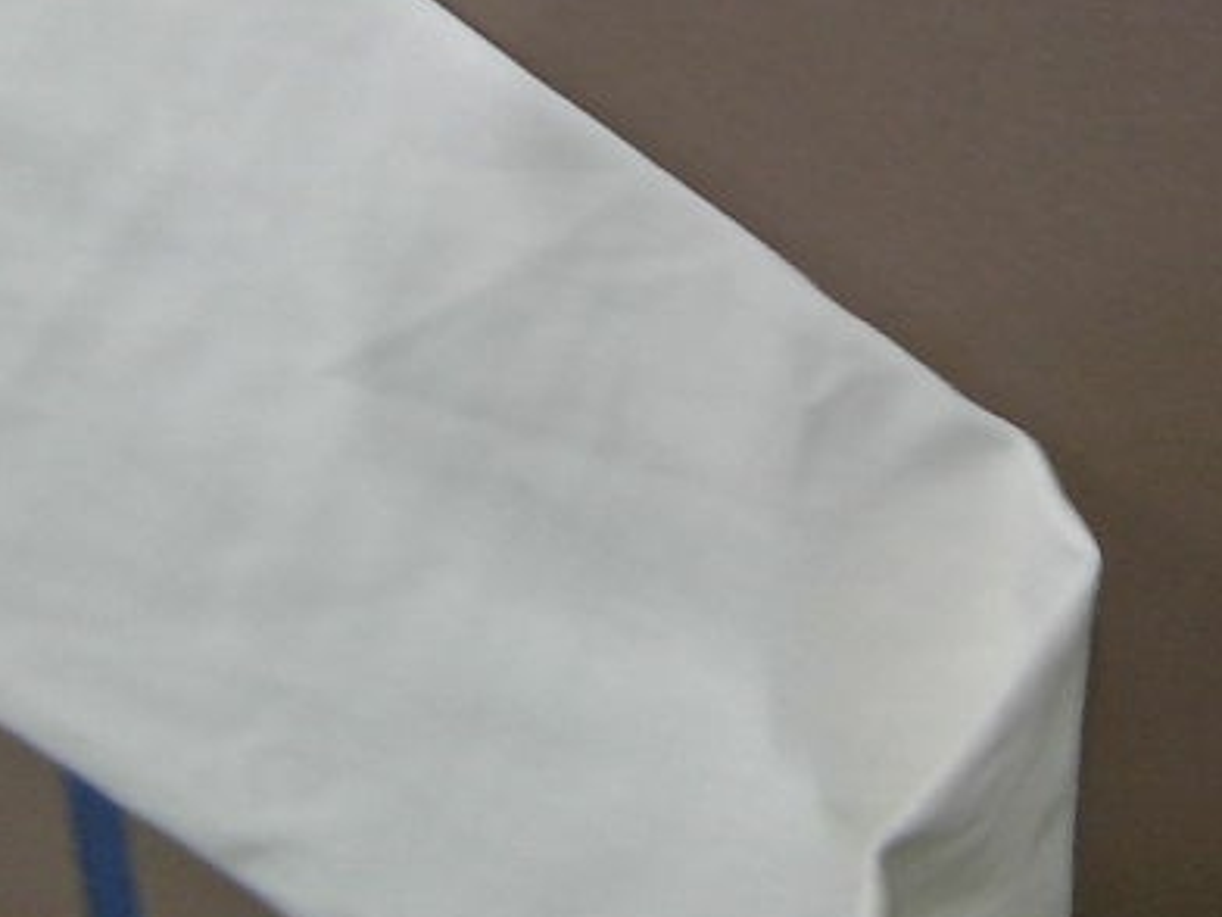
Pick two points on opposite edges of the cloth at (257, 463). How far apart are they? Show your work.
Actual size ≈ 12.8 cm
Edges: (49, 754), (531, 83)
Size in pixels = √((531 − 49)² + (754 − 83)²) = 826 px
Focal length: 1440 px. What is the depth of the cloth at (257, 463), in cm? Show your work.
Distance from the camera = focal length × actual size / size in pixels = 1440 × 12.8 / 826 = 22.3 cm
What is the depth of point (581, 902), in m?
0.20
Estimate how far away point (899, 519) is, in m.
0.20
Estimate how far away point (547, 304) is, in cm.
20.4
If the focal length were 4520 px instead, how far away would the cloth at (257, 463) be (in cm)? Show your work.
Distance from the camera = focal length × actual size / size in pixels = 4520 × 12.8 / 826 = 70.0 cm
